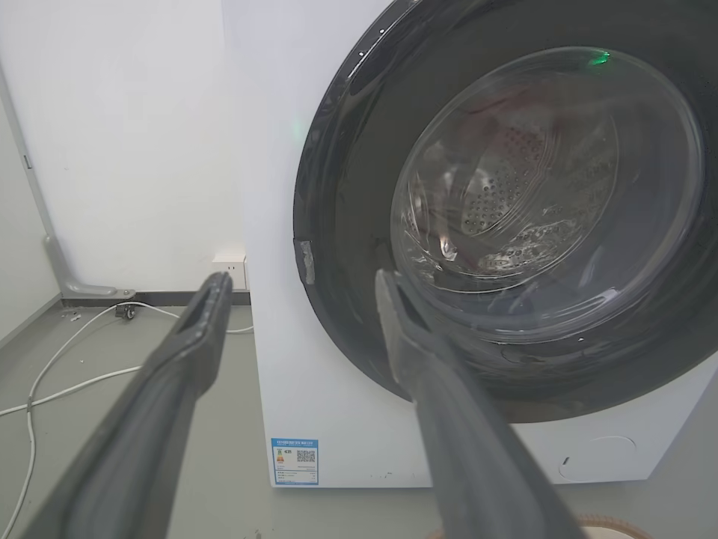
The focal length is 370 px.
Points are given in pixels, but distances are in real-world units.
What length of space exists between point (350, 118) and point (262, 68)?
0.09 m

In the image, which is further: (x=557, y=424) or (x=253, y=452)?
(x=253, y=452)

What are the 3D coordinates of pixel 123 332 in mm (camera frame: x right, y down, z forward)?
(-705, 191, 1024)

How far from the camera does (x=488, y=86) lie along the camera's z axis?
13.57 inches

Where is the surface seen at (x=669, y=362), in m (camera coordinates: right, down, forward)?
(0.354, 0.106, 0.451)

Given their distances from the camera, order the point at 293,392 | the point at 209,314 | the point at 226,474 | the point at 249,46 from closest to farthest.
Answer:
1. the point at 209,314
2. the point at 249,46
3. the point at 293,392
4. the point at 226,474

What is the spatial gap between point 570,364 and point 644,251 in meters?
0.15

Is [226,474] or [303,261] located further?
[226,474]

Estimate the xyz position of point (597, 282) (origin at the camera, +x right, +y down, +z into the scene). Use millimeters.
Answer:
(282, 15, 466)

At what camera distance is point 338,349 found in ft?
1.54

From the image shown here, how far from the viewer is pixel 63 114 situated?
82.7 cm

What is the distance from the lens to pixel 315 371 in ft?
1.59

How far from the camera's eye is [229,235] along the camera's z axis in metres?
1.04

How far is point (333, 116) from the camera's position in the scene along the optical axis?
0.32 meters

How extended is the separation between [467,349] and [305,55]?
1.178 ft

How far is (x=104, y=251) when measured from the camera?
1.03 metres

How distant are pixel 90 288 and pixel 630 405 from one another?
1335mm

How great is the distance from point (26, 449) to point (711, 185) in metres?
1.15

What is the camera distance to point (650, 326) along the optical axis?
0.44 meters

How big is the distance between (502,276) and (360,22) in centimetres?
33.6

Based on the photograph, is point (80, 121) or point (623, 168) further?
point (80, 121)

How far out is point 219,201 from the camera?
985 millimetres

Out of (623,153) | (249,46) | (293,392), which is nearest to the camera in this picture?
(249,46)
